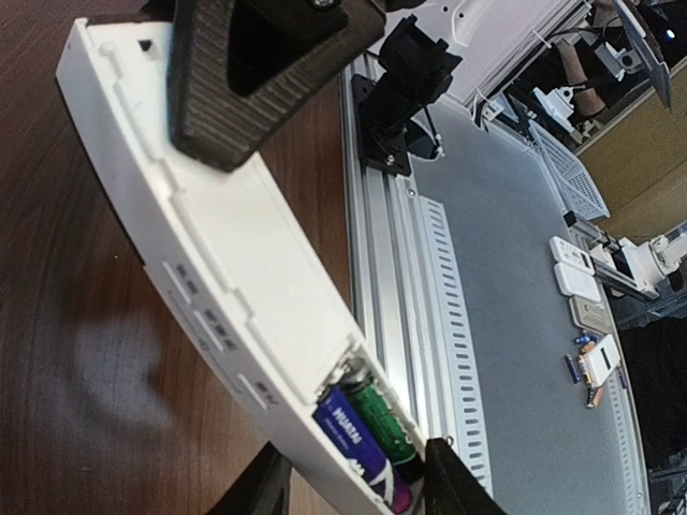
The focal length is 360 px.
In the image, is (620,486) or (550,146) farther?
(550,146)

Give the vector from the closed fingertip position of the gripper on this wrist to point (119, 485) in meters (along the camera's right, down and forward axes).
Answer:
(-0.142, 0.078, 0.067)

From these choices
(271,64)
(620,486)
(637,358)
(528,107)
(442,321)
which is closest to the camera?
(271,64)

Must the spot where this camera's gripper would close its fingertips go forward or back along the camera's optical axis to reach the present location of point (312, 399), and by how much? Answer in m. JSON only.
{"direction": "back", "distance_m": 0.026}

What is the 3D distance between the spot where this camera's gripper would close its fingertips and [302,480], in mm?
160

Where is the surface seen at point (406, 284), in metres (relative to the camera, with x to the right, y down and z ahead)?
(0.052, 0.016, 0.350)

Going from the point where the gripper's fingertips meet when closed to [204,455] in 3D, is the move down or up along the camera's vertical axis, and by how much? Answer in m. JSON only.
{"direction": "down", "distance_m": 0.066}

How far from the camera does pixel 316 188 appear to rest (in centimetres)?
35.5

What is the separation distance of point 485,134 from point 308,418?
2.301 ft

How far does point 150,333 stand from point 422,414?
0.738ft

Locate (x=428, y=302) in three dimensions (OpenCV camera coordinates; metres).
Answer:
(0.075, 0.033, 0.353)

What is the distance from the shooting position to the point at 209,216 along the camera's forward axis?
60 millimetres

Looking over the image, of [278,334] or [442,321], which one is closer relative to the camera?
[278,334]

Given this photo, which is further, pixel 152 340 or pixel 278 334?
pixel 152 340

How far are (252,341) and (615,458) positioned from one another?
61.2cm

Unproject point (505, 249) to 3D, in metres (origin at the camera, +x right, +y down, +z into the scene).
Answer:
(0.212, -0.026, 0.474)

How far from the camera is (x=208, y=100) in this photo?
5.8 centimetres

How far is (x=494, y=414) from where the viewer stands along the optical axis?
32.5cm

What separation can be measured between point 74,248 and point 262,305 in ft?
0.777

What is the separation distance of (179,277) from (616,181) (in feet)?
9.436

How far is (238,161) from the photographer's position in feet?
0.208

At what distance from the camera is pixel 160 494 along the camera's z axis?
17.1cm

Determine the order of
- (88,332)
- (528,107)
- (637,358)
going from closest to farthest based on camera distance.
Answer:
(88,332)
(637,358)
(528,107)

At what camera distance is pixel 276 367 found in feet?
0.211

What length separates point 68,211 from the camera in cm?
21.7

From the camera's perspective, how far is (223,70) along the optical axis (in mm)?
61
